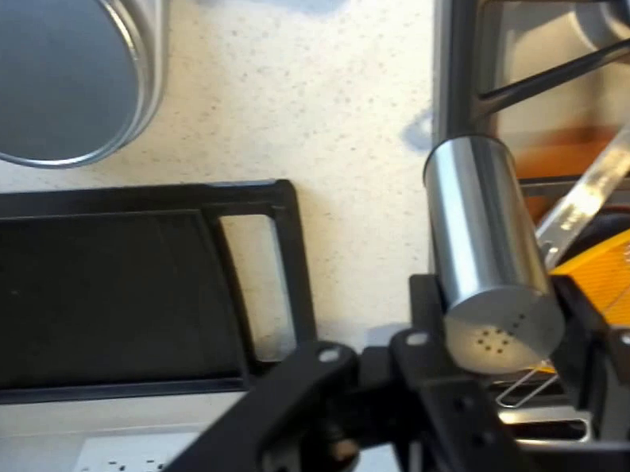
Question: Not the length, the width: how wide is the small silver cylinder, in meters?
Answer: 0.028 m

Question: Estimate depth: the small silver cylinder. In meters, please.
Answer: 0.162 m

